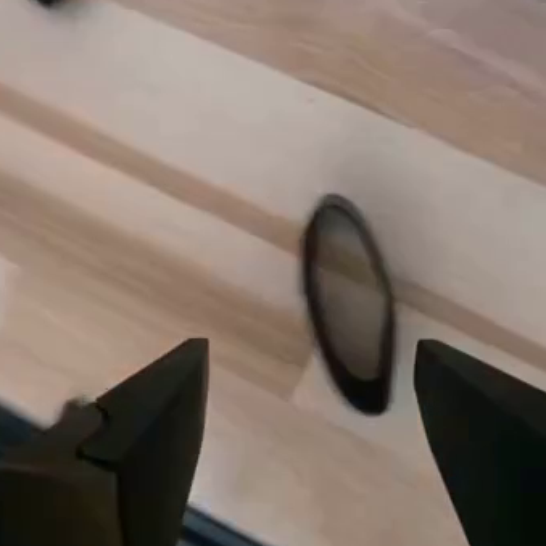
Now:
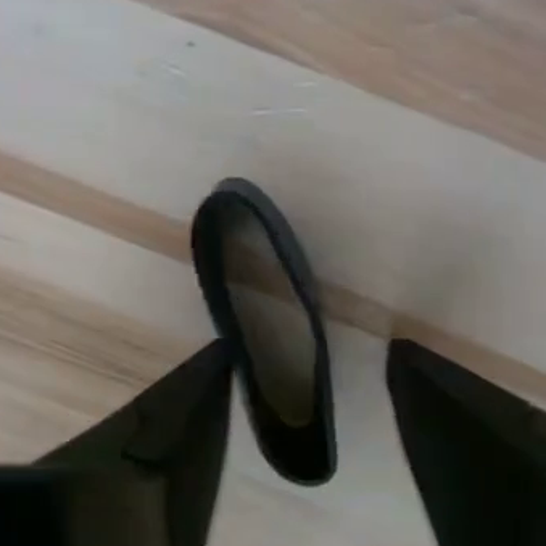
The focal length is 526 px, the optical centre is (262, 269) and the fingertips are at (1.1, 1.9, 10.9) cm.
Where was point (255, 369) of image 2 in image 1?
[331, 337]
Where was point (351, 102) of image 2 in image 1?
[425, 146]
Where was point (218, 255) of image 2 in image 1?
[314, 247]
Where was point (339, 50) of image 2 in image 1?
[418, 110]
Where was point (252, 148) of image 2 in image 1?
[347, 174]
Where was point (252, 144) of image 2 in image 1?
[348, 171]
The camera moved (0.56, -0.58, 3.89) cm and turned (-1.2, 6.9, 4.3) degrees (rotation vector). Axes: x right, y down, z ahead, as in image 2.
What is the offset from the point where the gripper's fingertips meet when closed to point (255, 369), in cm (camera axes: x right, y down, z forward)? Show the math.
Same point in image 1: (331, 337)
Lens distortion: small
Without the rotation = (331, 337) rotated by (1.2, -6.9, -4.3) degrees = (272, 322)
Disparity in y = 322 - 369 = -47 px
Pixels from centre = 322 - 269 = 53 px
Depth = (focal length * move down - pixels from centre * move ahead) / disparity = (526 * (-0.58) - 53 * 3.89) / (-47) = (-305.08 - 206.17) / (-47) = -511.25 / (-47) = 10.9 cm
Right of the camera = (x - centre x) * depth / focal length = (255 - 262) * 10.9 / 526 = -0.1 cm
Down from the camera = (y - centre y) * depth / focal length = (369 - 269) * 10.9 / 526 = 2.1 cm
Offset = (right, down, depth) - fingertips = (-0.1, 2.1, 10.9) - (1.1, 1.9, 10.9) = (-1.2, 0.2, 0.0) cm
Is that point where the fingertips would close? yes
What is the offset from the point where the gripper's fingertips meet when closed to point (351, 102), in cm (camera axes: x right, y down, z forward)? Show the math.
Same point in image 1: (425, 146)
Lens distortion: small
Without the rotation = (425, 146) rotated by (1.2, -6.9, -4.3) degrees = (349, 129)
Disparity in y = 129 - 102 = 27 px
Pixels from centre = 129 - 269 = -140 px
Depth = (focal length * move down - pixels from centre * move ahead) / disparity = (526 * (-0.58) - (-140) * 3.89) / 27 = (-305.08 - (-544.6)) / 27 = 239.52 / 27 = 8.9 cm
Right of the camera = (x - centre x) * depth / focal length = (351 - 262) * 8.9 / 526 = 1.5 cm
Down from the camera = (y - centre y) * depth / focal length = (102 - 269) * 8.9 / 526 = -2.8 cm
Offset = (right, down, depth) - fingertips = (1.5, -2.8, 8.9) - (1.1, 1.9, 10.9) = (0.4, -4.7, -2.0) cm
Is that point where the fingertips would close? no
